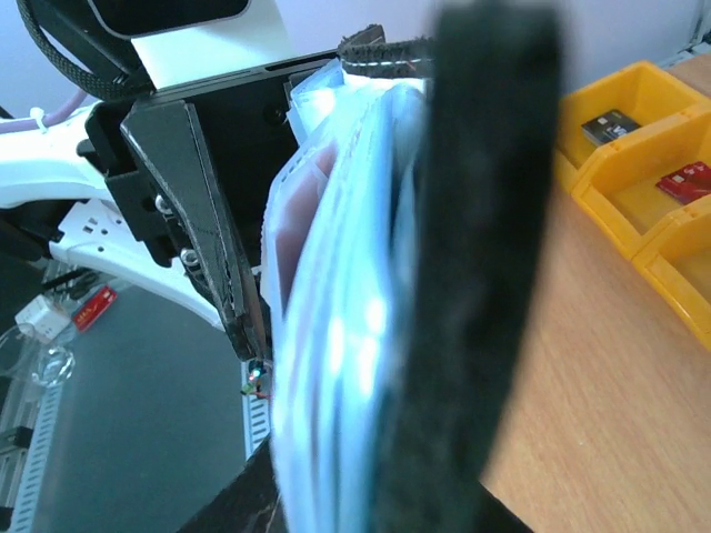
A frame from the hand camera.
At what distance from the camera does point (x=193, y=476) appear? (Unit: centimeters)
Depth: 55.8 centimeters.
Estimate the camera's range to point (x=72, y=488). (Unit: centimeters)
The depth is 61.3 centimeters.
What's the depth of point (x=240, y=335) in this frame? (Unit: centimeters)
Close to 9.6 centimeters.
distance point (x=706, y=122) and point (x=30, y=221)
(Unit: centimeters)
74.4 centimeters or so.
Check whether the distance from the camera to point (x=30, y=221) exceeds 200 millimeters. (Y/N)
Y.
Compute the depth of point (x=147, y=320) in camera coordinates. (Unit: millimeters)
It's about 749 millimeters away.
